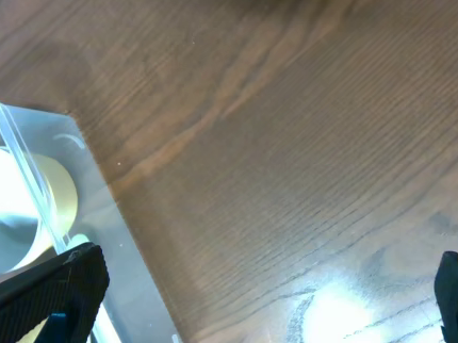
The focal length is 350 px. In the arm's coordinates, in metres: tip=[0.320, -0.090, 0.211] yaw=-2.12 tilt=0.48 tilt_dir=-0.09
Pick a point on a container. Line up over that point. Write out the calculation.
Container: pixel (38, 135)
Going straight down, the gripper lands at: (322, 187)
Offset right in the picture ≈ -0.253 m
Offset up in the picture ≈ 0.045 m
Picture right, in the arm's axes = (cos(yaw), sin(yaw)) = (cos(-2.12), sin(-2.12)) = (-0.522, -0.853)
Picture up, in the arm's axes = (-sin(yaw), cos(yaw)) = (0.853, -0.522)
Move = offset right × picture right + offset up × picture up = -0.253 × (-0.522, -0.853) + 0.045 × (0.853, -0.522) = (0.170, 0.192) m
New position = tip + move = (0.320, -0.090) + (0.170, 0.192) = (0.490, 0.102) m
Distance to move = √(0.170² + 0.192²) = 0.256 m
Already lined up (within 0.02 m)? 0.256 ≥ 0.02, so no
